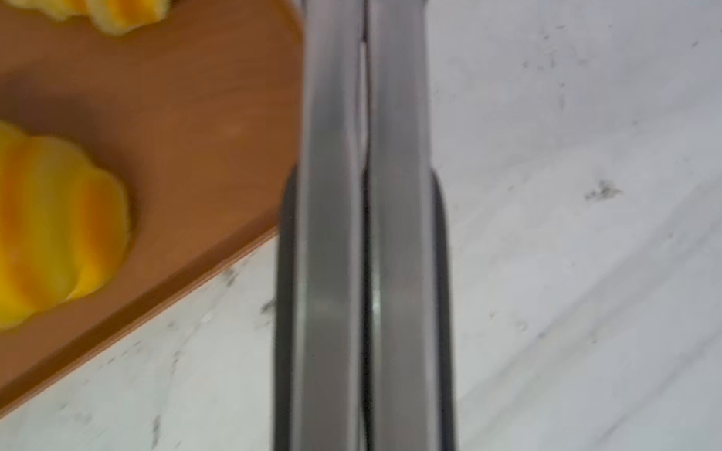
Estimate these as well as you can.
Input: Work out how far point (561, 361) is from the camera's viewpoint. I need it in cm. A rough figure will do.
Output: About 21 centimeters.
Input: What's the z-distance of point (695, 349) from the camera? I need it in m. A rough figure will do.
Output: About 0.21 meters.
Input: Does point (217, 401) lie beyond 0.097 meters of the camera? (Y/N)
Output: Y.
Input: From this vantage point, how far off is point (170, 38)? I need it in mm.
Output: About 200 millimeters.
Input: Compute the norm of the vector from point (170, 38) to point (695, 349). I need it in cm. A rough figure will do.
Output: About 23 centimeters.
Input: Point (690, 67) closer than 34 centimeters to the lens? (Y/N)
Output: Y.
